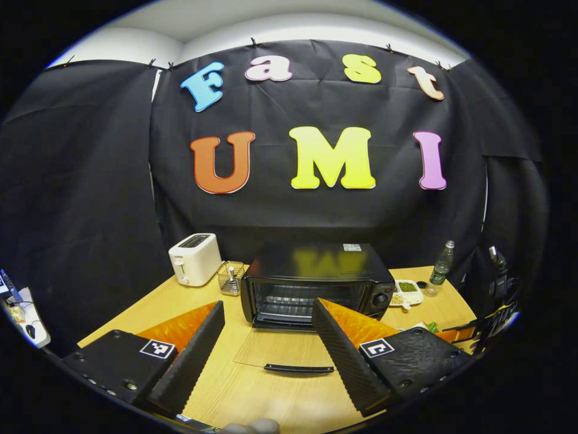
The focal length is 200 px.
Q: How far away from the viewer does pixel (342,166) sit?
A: About 69.1 cm.
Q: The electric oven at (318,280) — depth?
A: About 33.9 cm.
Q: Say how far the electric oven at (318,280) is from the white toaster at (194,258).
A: About 39.6 cm.
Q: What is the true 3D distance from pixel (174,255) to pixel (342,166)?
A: About 69.5 cm.
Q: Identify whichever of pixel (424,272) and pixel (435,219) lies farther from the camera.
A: Pixel (435,219).
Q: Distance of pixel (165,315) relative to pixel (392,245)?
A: About 87.1 cm.
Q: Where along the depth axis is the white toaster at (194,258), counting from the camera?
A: About 53.1 cm.
